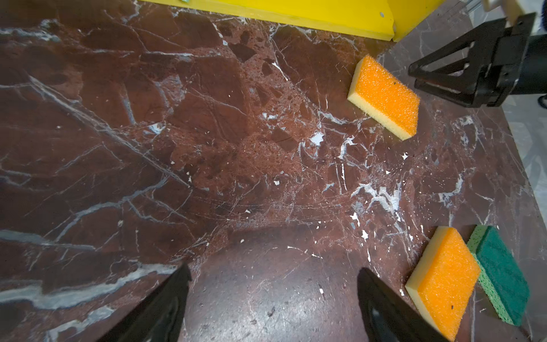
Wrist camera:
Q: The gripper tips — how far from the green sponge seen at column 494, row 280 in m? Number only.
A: 0.388
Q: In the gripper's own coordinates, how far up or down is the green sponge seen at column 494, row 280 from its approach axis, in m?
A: down 0.172
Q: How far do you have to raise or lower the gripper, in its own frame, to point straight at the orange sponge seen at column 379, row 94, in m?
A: up 0.055
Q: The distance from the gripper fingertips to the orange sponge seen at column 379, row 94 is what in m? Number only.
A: 0.280
